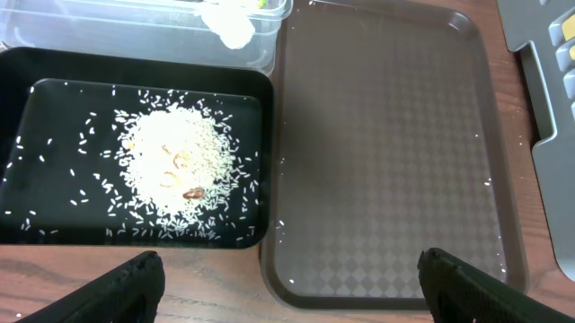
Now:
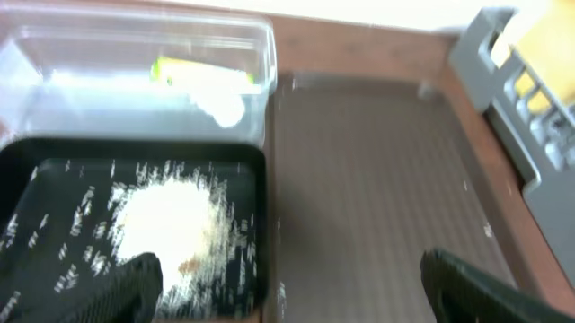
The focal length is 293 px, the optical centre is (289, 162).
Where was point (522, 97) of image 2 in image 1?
[566, 40]
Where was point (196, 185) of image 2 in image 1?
[201, 113]
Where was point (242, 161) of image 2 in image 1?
[248, 93]
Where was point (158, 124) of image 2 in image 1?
[159, 43]
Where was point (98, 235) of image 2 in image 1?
[105, 155]
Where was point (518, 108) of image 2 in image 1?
[558, 52]
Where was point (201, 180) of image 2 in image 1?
[206, 109]
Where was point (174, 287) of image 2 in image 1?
[180, 213]
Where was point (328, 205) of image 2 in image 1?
[334, 143]
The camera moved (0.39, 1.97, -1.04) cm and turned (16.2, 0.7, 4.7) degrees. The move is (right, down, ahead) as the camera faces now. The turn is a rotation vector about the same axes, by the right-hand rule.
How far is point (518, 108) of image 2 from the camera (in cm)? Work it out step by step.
In image 1: (558, 52)
Lens distortion: small
Without the rotation = (558, 52) rotated by (-16.2, -0.7, -4.7) degrees = (527, 121)
Parallax in y = 121 - 108 = 13 px
Pixels from centre = 121 - 162 = -41 px
Depth = (focal length × move down - pixels from centre × move ahead) / parallax = (293 × 1.97 - (-41) × (-1.04)) / 13 = (577.21 - 42.64) / 13 = 534.57 / 13 = 41.1 cm
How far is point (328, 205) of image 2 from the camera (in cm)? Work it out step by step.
In image 1: (334, 143)
Lens distortion: small
Without the rotation = (334, 143) rotated by (-16.2, -0.7, -4.7) degrees = (333, 223)
Parallax in y = 223 - 205 = 18 px
Pixels from centre = 223 - 162 = 61 px
Depth = (focal length × move down - pixels from centre × move ahead) / parallax = (293 × 1.97 - 61 × (-1.04)) / 18 = (577.21 - (-63.44)) / 18 = 640.65 / 18 = 35.6 cm
